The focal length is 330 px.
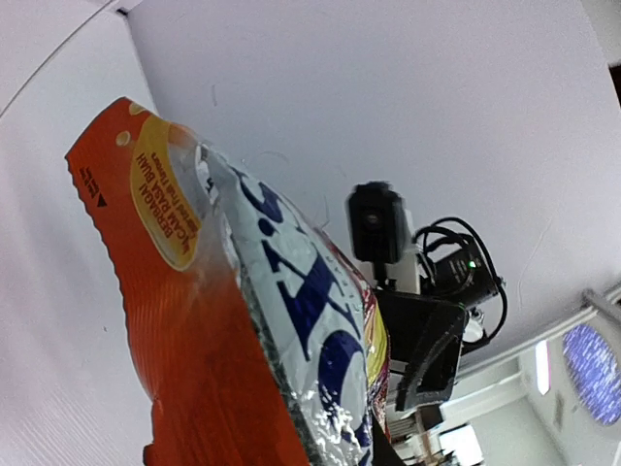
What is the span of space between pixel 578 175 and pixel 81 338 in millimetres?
894

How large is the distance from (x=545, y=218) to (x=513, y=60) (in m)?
0.335

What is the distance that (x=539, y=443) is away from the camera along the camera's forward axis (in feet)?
10.674

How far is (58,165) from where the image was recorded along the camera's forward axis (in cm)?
30.4

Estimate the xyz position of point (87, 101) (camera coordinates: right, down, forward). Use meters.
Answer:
(-0.305, -0.180, 0.382)

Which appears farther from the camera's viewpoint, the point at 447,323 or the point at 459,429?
the point at 459,429

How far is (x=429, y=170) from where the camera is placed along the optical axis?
1.922 ft

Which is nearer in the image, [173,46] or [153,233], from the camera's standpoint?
[153,233]

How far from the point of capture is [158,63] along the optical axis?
0.597 meters

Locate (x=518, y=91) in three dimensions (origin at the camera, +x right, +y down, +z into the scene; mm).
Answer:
(435, -272, 525)

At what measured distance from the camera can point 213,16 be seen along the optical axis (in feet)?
1.862

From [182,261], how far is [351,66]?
0.586 metres

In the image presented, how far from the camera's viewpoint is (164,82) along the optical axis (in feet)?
1.978

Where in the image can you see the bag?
(243, 320)

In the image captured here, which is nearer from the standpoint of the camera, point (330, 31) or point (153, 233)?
point (153, 233)

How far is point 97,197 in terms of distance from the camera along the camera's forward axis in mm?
91

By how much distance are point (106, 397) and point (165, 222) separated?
0.289 metres

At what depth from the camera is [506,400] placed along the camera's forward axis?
4234 mm
